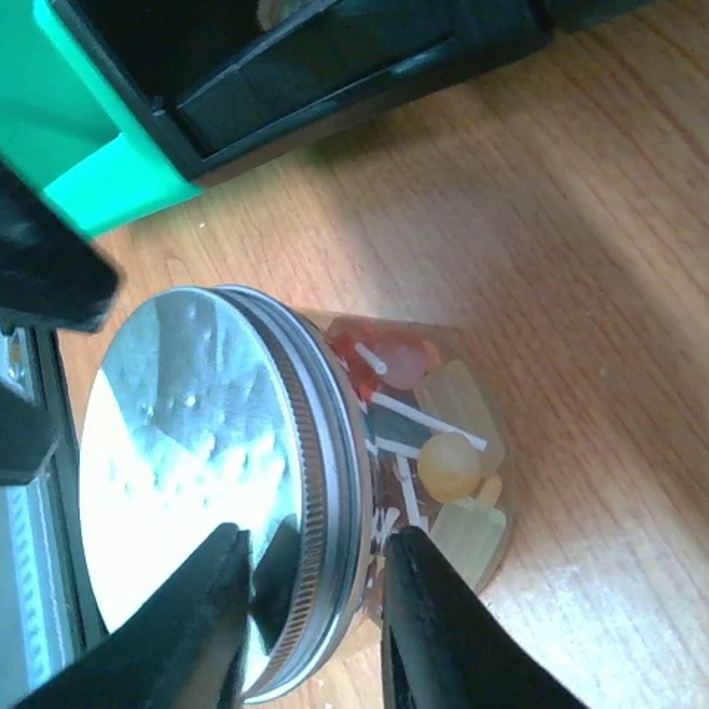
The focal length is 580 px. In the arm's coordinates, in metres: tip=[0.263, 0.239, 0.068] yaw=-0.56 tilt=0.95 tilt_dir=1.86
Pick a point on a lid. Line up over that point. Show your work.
Lid: pixel (219, 421)
Spot straight below the gripper: (323, 558)
Gap right in the image: about -0.020 m
Gap up in the image: about 0.023 m
Image right, in the arm's axes = (cos(yaw), sin(yaw)) = (cos(-0.56), sin(-0.56)) = (0.847, -0.531)
Image up, in the arm's axes = (-sin(yaw), cos(yaw)) = (0.531, 0.847)
Move = gap right * image right + gap up * image up = -0.020 * (0.847, -0.531) + 0.023 * (0.531, 0.847) = (-0.005, 0.030) m
Goal = tip + move = (0.263, 0.239) + (-0.005, 0.030) = (0.258, 0.269) m
Length of the move = sqrt((-0.005)^2 + 0.030^2) = 0.030 m
Lined up to begin with (within 0.02 m)? 0.030 >= 0.02, so no
